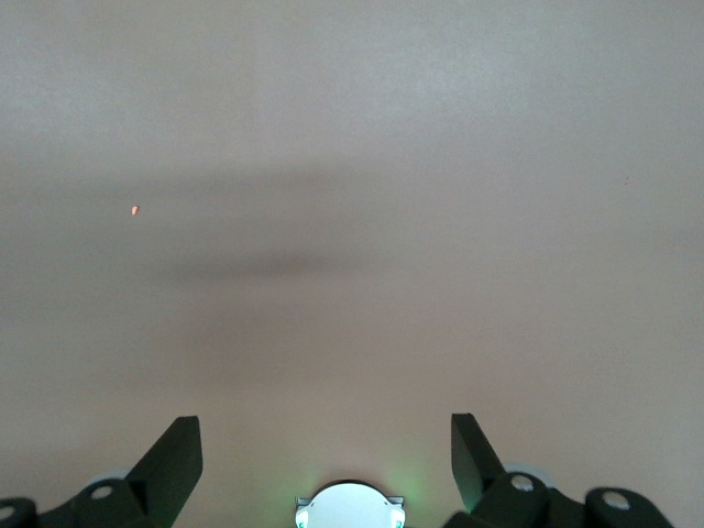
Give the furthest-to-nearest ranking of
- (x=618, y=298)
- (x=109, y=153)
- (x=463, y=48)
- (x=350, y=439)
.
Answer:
(x=350, y=439)
(x=618, y=298)
(x=109, y=153)
(x=463, y=48)

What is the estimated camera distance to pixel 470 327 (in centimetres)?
61.6

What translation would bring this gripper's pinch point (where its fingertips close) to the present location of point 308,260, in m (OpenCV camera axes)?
(-0.053, -0.067, 0.424)

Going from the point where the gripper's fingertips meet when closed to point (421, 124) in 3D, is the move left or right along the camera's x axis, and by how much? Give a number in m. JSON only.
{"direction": "right", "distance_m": 0.095}

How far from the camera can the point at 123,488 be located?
4.20 inches

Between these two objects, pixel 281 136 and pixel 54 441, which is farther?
pixel 54 441

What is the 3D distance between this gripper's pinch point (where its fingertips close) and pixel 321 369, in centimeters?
48.6

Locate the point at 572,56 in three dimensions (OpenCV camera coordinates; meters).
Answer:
(0.261, -0.251, 0.506)

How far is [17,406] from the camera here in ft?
2.180

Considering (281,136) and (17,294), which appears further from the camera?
(17,294)

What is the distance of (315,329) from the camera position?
619 millimetres

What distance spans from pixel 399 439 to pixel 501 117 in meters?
0.498

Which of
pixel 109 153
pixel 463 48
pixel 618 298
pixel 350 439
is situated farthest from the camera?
pixel 350 439

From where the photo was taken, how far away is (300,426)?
0.671 meters

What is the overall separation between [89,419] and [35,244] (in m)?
0.289

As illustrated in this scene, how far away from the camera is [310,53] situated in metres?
0.508

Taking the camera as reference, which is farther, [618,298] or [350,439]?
[350,439]

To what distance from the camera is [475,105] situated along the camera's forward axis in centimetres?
52.4

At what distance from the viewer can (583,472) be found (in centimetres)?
69.4

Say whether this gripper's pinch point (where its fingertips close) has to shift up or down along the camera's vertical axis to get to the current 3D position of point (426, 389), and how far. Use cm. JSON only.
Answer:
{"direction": "down", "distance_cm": 13.0}

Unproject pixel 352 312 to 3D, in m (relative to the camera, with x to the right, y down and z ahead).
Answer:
(-0.003, 0.068, 0.610)

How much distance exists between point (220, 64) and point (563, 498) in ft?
1.808

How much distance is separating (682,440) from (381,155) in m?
0.656

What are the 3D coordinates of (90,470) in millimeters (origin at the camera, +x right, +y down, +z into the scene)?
(-441, 341, 703)

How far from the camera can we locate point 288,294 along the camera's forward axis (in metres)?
0.603

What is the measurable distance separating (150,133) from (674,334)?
30.71 inches

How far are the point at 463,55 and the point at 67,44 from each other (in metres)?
0.476
